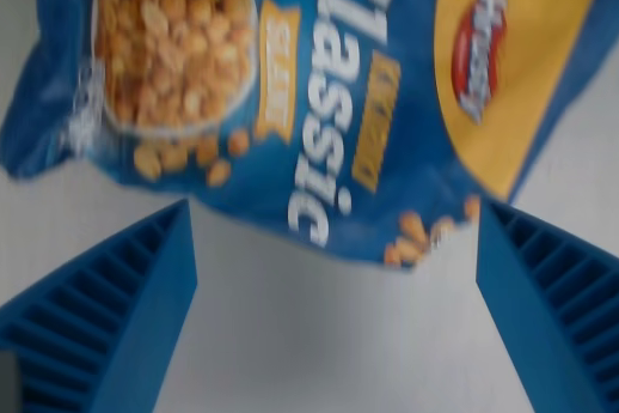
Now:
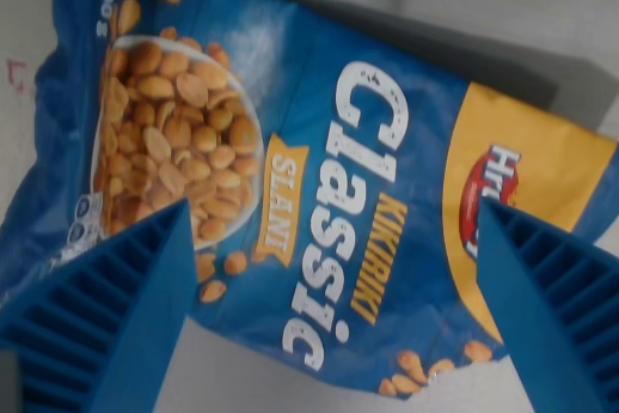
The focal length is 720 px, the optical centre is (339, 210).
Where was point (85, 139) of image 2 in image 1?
[83, 0]
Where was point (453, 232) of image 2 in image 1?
[446, 87]
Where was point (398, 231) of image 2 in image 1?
[393, 92]
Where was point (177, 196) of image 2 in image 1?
[177, 74]
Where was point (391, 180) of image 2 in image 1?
[383, 38]
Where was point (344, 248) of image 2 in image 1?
[342, 115]
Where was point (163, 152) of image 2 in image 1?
[160, 26]
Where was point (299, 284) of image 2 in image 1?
[300, 156]
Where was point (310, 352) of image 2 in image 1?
[314, 223]
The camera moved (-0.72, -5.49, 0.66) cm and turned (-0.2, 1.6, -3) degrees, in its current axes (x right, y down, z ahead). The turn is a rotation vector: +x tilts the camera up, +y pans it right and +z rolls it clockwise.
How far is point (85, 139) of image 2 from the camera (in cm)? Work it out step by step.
Same point in image 1: (83, 0)
Lens distortion: small
Without the rotation = (83, 0) rotated by (0.2, -1.6, 3) degrees = (71, -19)
Shift in y = -19 - 139 = -158 px
Pixels from centre = -19 - 210 = -229 px
Depth = (focal length × move down - pixels from centre × move ahead) / shift = (720 × (-5.49) - (-229) × 0.66) / (-158) = (-3952.8 - (-151.14)) / (-158) = -3801.66 / (-158) = 24.1 cm
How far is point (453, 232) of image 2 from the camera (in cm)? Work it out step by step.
Same point in image 1: (446, 87)
Lens distortion: small
Without the rotation = (446, 87) rotated by (0.2, -1.6, 3) degrees = (432, 90)
Shift in y = 90 - 232 = -142 px
Pixels from centre = 90 - 210 = -120 px
Depth = (focal length × move down - pixels from centre × move ahead) / shift = (720 × (-5.49) - (-120) × 0.66) / (-142) = (-3952.8 - (-79.2)) / (-142) = -3873.6 / (-142) = 27.3 cm
